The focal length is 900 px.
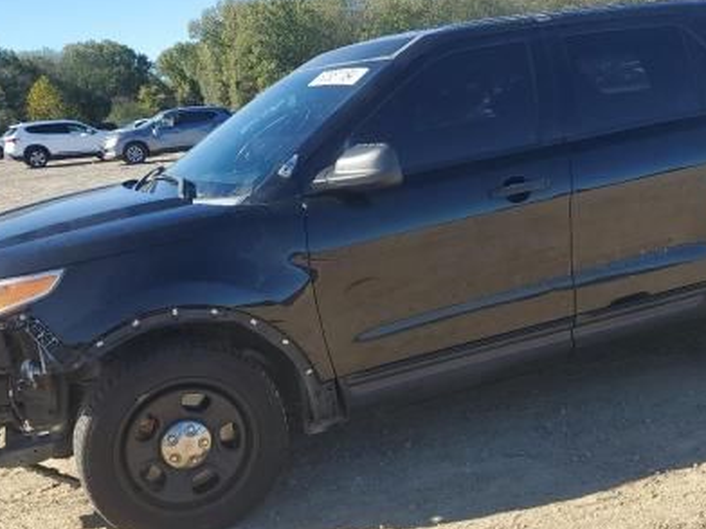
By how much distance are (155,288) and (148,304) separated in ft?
0.23

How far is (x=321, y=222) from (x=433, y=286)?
22.6 inches

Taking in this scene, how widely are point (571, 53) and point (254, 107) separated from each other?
65.7 inches

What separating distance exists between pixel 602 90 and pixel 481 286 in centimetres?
119

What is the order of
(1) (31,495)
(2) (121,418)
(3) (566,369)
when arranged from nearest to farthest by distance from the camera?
(2) (121,418) < (1) (31,495) < (3) (566,369)

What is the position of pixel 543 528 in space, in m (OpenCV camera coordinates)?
(0.75, 1.04, 3.45)

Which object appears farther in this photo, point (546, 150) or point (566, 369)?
point (566, 369)

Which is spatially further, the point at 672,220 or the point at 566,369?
the point at 566,369

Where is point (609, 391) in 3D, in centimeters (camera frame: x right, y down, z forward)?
(139, 69, 476)

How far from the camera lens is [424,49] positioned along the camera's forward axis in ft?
13.5

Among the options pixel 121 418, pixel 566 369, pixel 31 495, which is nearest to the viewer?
pixel 121 418

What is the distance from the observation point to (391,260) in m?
3.84

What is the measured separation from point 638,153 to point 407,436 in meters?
1.79

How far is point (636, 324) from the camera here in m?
4.38

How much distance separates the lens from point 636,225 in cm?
429

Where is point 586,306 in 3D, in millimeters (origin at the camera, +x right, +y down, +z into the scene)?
(1119, 202, 4242)

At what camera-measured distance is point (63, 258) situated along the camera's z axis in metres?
3.52

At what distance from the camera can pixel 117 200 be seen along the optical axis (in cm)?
427

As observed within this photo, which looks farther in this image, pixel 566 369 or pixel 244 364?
pixel 566 369

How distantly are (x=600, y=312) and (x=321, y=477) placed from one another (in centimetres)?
155

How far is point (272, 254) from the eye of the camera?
370cm

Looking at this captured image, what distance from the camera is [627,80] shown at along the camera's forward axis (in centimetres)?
441

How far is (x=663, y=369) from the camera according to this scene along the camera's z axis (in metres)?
5.01
